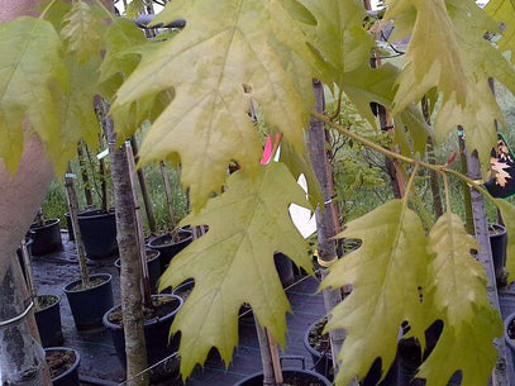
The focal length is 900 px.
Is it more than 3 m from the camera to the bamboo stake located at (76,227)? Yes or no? yes
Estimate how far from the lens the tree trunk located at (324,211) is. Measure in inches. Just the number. 98.1
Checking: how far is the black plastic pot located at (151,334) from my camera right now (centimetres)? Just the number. 437.9
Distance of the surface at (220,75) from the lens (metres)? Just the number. 1.890
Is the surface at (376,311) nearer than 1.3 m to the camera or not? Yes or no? no
